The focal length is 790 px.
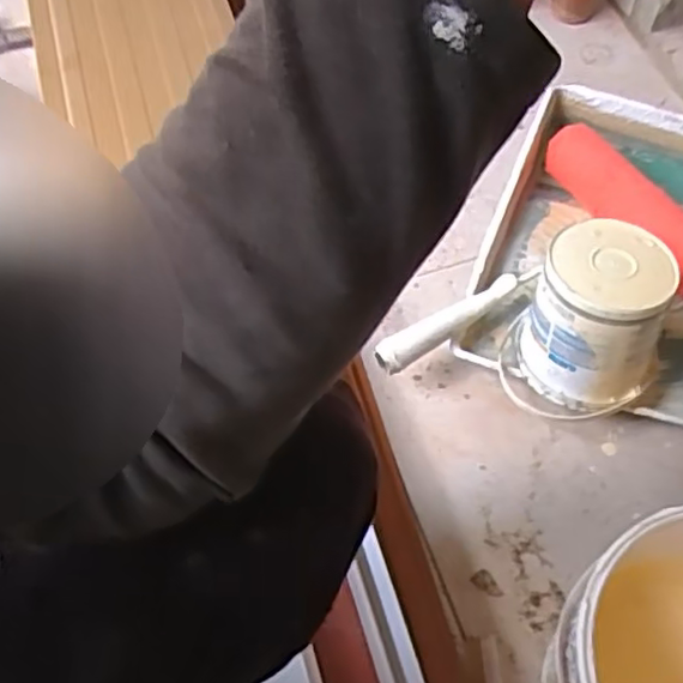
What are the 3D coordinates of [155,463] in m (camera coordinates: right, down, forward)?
(-0.056, 0.038, 0.264)

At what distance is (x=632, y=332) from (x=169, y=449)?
41.8cm

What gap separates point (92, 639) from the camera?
34.2 cm

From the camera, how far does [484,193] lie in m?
0.834

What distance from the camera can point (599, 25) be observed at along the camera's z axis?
0.975 metres

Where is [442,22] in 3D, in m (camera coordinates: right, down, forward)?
(0.026, -0.081, 0.196)

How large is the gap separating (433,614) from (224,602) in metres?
0.332

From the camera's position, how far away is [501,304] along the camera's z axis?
72.0 centimetres

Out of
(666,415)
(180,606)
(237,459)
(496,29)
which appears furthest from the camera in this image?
(666,415)

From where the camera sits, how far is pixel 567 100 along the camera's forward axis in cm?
82.0

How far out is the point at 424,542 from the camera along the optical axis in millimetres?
647

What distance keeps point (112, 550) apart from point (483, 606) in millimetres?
376

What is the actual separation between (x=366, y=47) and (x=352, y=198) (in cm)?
4.2

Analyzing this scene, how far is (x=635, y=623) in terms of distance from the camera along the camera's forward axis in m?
0.611

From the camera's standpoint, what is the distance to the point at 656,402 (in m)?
0.666

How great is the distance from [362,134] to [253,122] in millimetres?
29

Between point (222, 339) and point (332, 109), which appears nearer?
point (332, 109)

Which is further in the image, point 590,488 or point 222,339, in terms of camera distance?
point 590,488

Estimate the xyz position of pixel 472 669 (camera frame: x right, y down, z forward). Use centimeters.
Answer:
(10.4, 25.3, 59.9)

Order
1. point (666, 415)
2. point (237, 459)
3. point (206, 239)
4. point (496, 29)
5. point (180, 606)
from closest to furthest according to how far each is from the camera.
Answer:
point (496, 29) < point (206, 239) < point (237, 459) < point (180, 606) < point (666, 415)

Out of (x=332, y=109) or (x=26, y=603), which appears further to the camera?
(x=26, y=603)

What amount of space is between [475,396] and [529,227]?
187 mm

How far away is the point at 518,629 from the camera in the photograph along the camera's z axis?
60.8 centimetres
